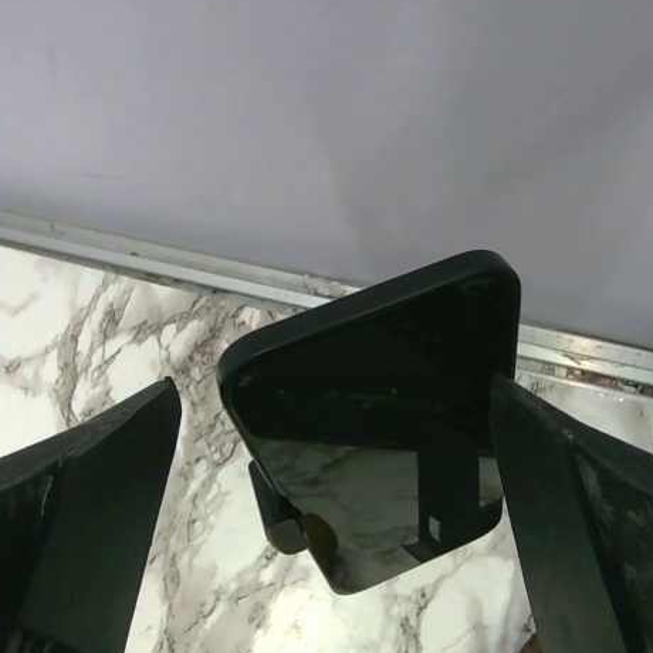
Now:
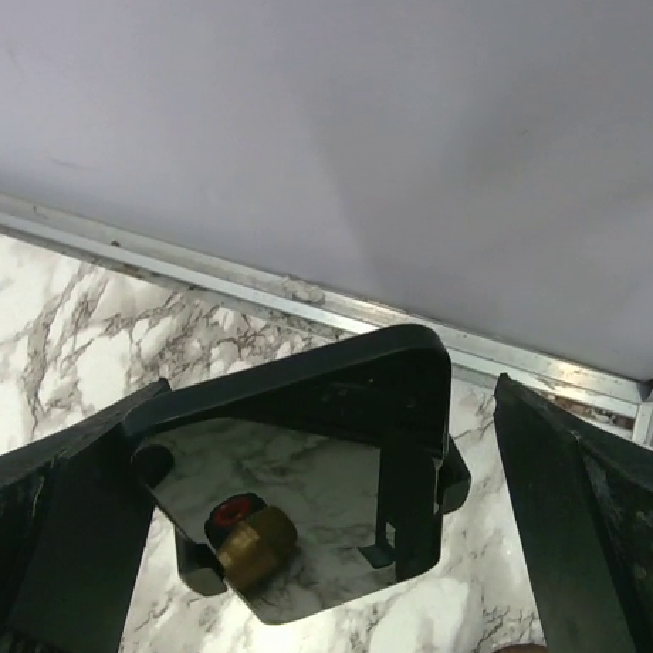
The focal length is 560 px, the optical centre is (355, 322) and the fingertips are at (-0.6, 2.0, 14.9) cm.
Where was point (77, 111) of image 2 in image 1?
[105, 116]
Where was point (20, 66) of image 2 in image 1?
[56, 74]
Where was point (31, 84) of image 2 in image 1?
[62, 92]
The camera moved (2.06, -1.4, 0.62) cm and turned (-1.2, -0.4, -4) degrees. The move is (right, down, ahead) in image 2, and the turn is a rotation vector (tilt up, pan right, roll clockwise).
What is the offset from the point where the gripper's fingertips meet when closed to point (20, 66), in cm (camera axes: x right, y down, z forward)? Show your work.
Match in image 1: (56, 74)
Lens distortion: small
Without the rotation = (56, 74) rotated by (1.2, 0.4, 4) degrees = (77, 40)
Parallax in x = 77 - 20 = 57 px
Pixels from centre = 77 - 355 = -278 px
Depth = (focal length * move right - pixels from centre * move ahead) / parallax = (560 * 2.06 - (-278) * 0.62) / 57 = (1153.6 - (-172.36)) / 57 = 1325.96 / 57 = 23.3 cm
Right of the camera ≈ -14.2 cm
Down from the camera ≈ -10.8 cm
From the fingertips = (right, down, depth) - fingertips = (-14.2, -10.8, 23.3) - (-0.6, 2.0, 14.9) = (-13.6, -12.8, 8.4) cm
If I closed now, would that point be between the fingertips? no
